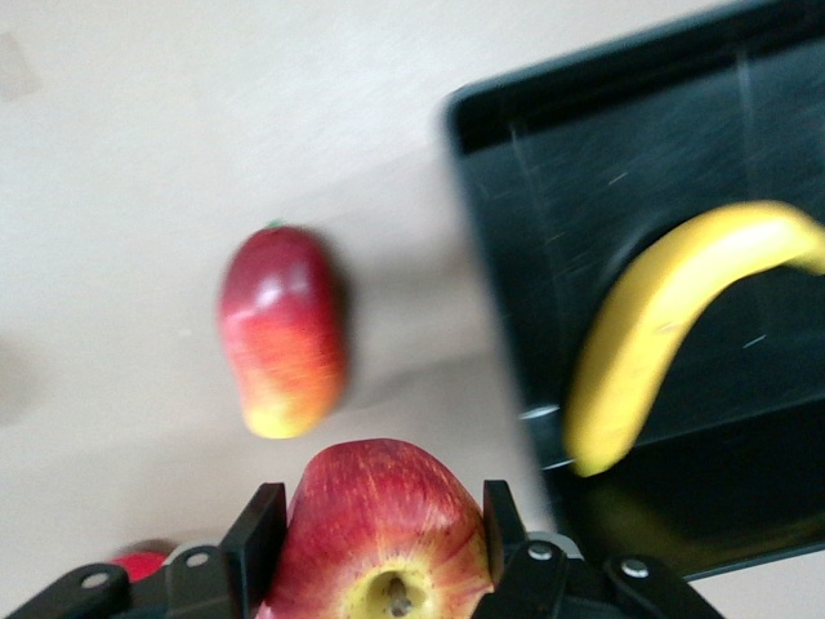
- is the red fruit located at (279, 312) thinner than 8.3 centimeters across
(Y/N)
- Y
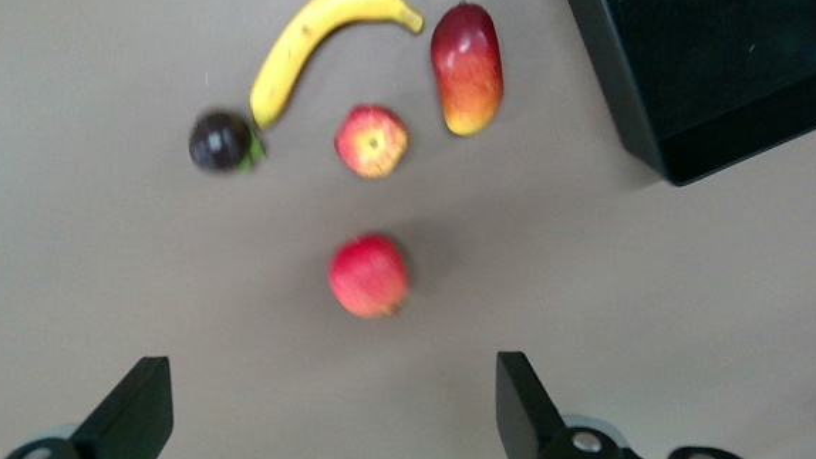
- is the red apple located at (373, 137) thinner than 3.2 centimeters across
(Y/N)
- N
